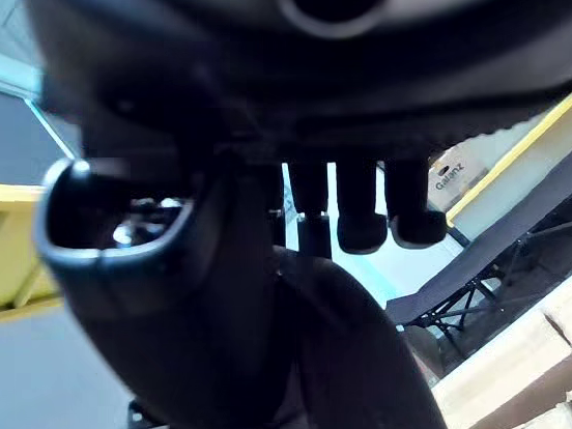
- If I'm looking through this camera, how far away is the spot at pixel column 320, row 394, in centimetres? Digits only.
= 6
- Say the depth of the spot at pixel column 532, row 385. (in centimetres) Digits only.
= 35
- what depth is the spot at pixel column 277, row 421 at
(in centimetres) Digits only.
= 7
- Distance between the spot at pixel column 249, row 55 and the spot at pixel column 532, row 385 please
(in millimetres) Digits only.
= 488
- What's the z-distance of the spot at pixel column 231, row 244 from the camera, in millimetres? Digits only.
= 59
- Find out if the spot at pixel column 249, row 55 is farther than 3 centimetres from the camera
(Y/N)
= Y
